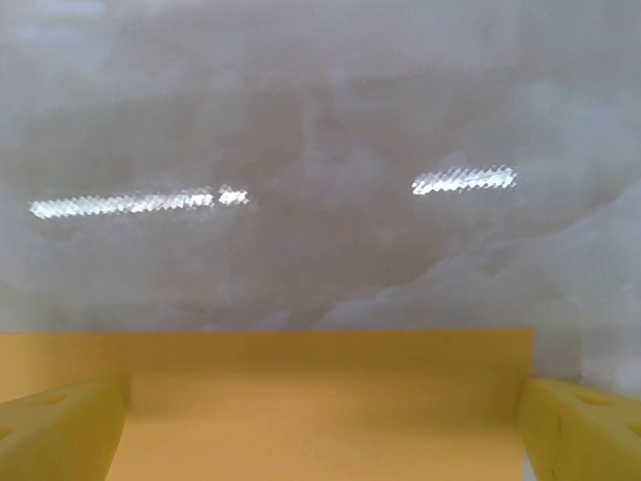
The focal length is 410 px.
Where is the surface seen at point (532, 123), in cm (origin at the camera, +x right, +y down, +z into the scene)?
(4.1, -2.3, 7.9)

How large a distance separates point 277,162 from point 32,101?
5.1cm

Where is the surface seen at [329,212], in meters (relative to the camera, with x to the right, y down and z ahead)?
(0.002, -0.006, 0.084)

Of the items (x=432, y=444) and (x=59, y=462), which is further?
(x=432, y=444)

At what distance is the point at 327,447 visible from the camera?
0.095 meters

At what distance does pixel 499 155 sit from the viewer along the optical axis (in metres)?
0.080

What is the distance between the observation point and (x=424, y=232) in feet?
0.275

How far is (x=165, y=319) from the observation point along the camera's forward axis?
9.0 cm

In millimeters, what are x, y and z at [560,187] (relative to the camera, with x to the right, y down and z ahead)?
(48, -11, 81)

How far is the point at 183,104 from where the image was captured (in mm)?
81

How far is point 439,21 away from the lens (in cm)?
7.6

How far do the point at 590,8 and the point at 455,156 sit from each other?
35 millimetres

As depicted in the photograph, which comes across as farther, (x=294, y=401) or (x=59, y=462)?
(x=294, y=401)

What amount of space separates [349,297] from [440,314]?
2.0 cm

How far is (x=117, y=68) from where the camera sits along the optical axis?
0.080 meters

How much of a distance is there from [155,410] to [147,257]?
37 mm

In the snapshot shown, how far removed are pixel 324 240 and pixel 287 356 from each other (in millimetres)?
28

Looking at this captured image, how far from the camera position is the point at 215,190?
8.4 centimetres

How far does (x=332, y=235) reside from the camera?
85 millimetres

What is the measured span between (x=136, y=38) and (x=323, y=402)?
0.281ft
